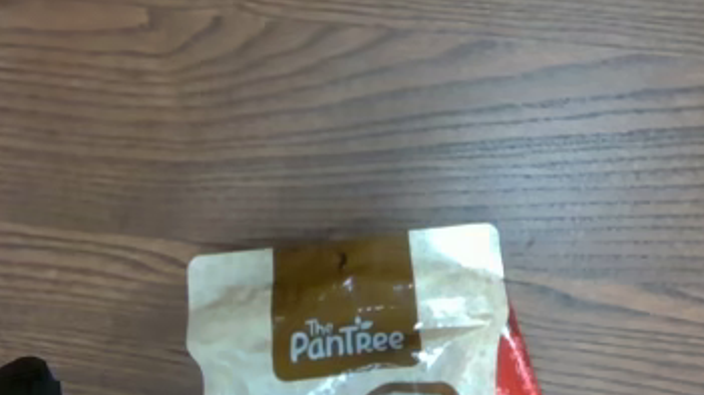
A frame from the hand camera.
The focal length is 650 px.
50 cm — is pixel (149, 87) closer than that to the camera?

Yes.

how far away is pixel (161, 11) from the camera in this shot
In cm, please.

Roughly 35.8 cm from the viewpoint.

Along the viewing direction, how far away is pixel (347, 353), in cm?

30.8 cm.

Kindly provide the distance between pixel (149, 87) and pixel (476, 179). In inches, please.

I'd say 7.2 in.

